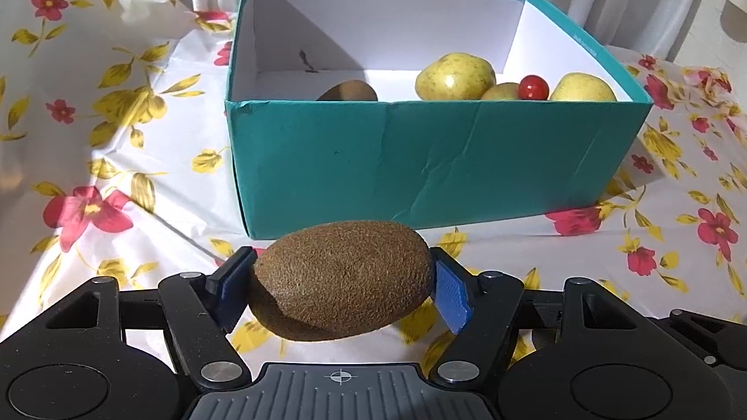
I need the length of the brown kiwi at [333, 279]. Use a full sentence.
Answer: In real life, the brown kiwi at [333, 279] is about 5.9 centimetres long.
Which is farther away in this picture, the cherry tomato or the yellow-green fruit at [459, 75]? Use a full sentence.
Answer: Between the cherry tomato and the yellow-green fruit at [459, 75], the one lying at greater depth is the yellow-green fruit.
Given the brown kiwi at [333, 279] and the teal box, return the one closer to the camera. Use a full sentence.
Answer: Between the brown kiwi at [333, 279] and the teal box, the one more in the foreground is the brown kiwi.
